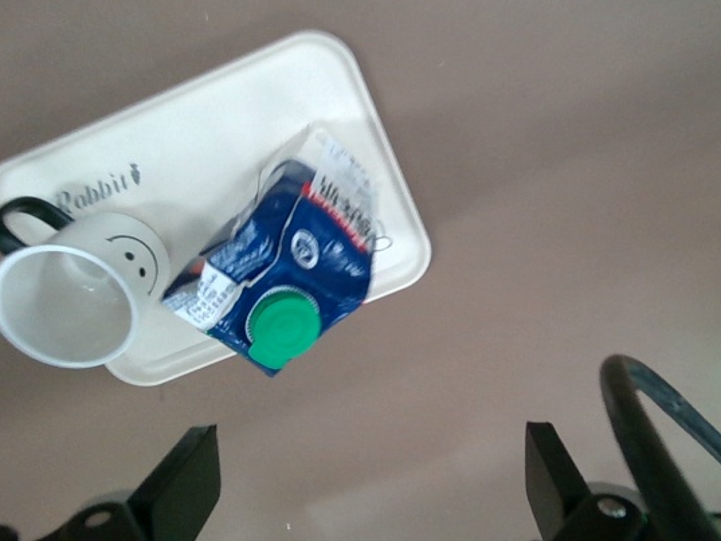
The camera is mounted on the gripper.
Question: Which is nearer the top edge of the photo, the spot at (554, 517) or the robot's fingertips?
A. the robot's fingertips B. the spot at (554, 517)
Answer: A

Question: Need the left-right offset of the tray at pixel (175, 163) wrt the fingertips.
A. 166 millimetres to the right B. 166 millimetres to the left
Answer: B

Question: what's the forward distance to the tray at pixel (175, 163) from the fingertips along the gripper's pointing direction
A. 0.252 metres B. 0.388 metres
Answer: A

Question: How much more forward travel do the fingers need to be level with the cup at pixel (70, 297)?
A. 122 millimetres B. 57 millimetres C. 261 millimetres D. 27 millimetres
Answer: C

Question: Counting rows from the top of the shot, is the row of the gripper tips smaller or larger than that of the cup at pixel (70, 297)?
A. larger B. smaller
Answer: A

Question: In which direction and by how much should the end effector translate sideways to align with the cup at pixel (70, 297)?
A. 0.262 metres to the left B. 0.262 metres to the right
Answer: A

